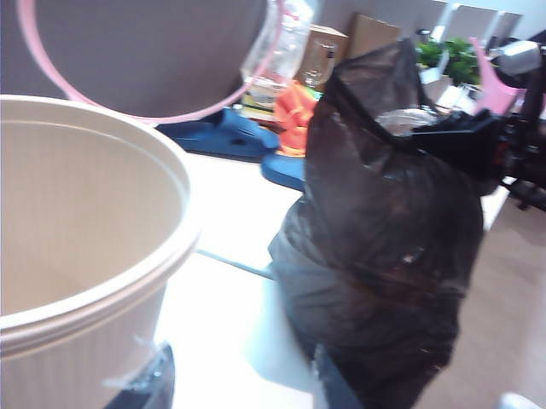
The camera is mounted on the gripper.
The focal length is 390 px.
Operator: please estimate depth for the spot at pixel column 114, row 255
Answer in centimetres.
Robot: Around 39.5 cm
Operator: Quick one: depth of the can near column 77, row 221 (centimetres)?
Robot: Around 38.4 cm
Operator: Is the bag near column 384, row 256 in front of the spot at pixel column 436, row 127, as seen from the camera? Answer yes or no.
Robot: Yes
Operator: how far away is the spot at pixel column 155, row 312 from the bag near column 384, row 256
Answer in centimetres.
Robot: Around 19.4 cm
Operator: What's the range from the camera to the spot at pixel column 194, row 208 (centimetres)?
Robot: Around 26.5 cm
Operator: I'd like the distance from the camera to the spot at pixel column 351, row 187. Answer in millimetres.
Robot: Around 346 mm
